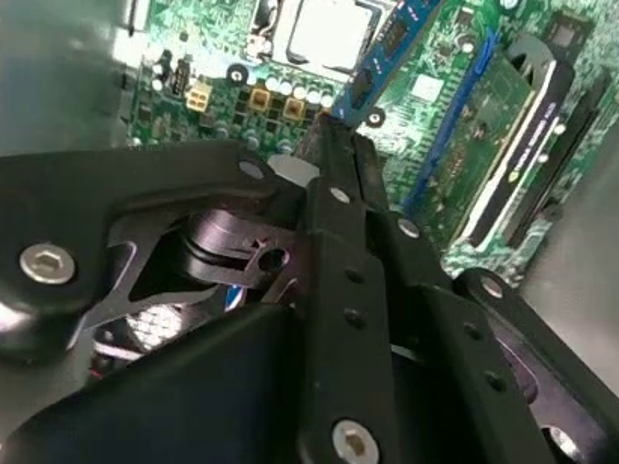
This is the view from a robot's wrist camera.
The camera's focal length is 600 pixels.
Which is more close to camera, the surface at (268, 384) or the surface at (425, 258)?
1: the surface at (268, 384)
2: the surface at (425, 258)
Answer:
1
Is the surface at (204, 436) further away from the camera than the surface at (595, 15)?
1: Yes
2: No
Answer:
2
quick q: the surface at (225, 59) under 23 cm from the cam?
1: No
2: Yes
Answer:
1
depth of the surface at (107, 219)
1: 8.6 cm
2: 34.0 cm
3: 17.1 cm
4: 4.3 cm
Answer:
1
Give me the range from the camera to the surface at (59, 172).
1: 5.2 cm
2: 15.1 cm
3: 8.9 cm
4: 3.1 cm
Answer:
3
